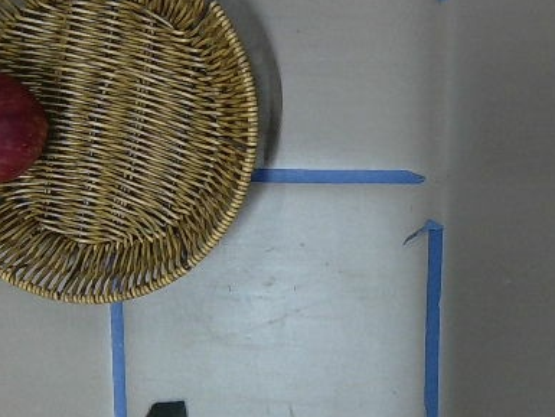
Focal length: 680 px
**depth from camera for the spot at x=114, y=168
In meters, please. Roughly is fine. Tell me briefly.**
I'd estimate 0.50 m.

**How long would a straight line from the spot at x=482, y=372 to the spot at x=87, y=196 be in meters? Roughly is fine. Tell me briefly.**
It comes to 0.31 m.

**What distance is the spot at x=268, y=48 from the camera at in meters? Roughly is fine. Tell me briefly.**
I'd estimate 0.47 m.

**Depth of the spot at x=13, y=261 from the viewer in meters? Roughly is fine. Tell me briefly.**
Roughly 0.50 m.

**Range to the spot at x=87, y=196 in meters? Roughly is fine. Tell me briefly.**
Estimated at 0.50 m.

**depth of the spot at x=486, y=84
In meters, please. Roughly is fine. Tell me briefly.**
0.45 m from the camera.

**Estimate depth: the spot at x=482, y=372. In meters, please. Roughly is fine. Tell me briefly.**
About 0.48 m from the camera.

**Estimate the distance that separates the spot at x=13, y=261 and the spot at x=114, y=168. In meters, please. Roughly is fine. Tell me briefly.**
About 0.10 m.

